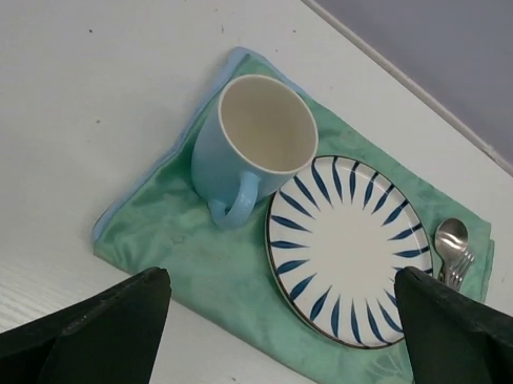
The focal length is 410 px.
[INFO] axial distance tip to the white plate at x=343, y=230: 0.18 metres
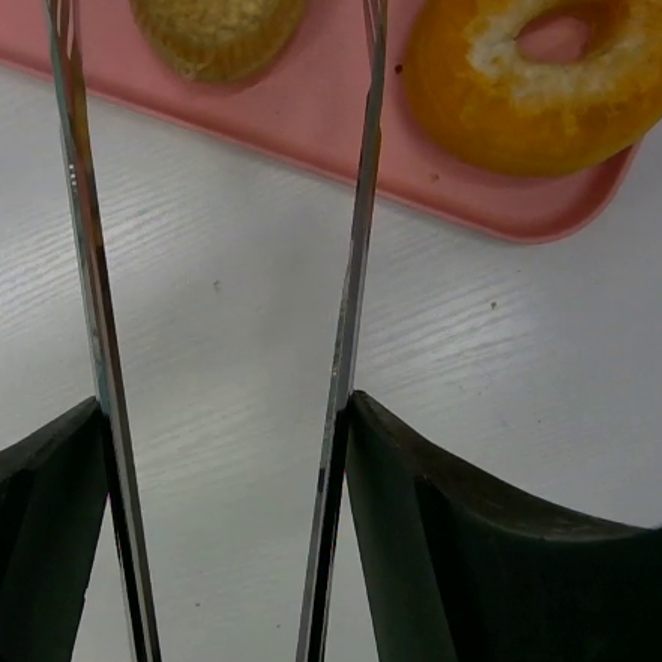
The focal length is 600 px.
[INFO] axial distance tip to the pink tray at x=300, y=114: 0.13 metres
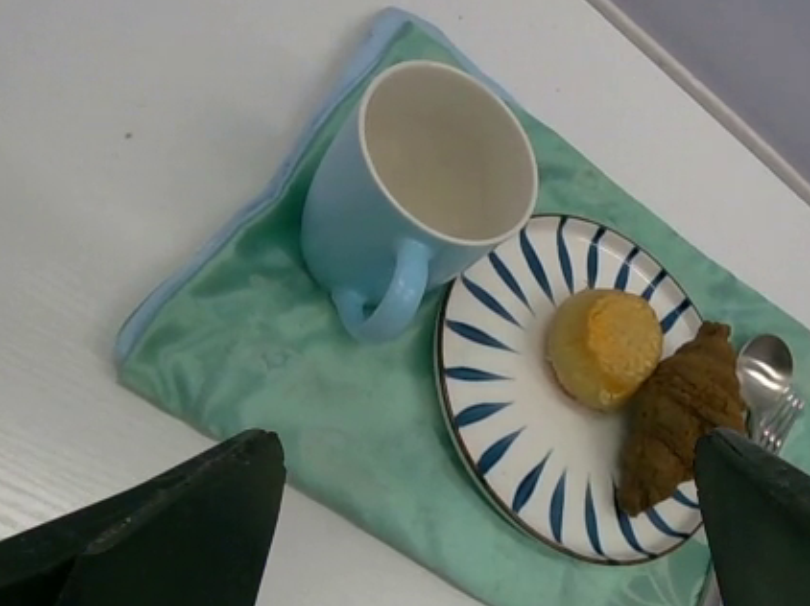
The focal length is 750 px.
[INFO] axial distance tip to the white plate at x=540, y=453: 0.13 metres
